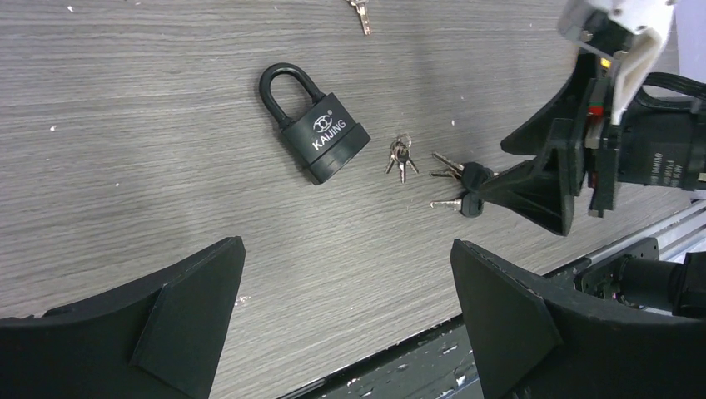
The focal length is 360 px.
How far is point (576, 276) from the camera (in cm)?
45.2
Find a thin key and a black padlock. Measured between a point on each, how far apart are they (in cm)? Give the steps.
Thin key: at (366, 27), depth ≈ 30.8 cm
Black padlock: at (325, 137), depth ≈ 26.3 cm
Difference in the image plane ≈ 10.8 cm
Depth difference = 30.8 - 26.3 = 4.5 cm
Straight-line distance = sqrt(difference in the image plane^2 + depth difference^2) = sqrt(10.8^2 + 4.5^2) = 11.7 cm
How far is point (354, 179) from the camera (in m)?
0.30
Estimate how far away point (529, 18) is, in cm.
41.1
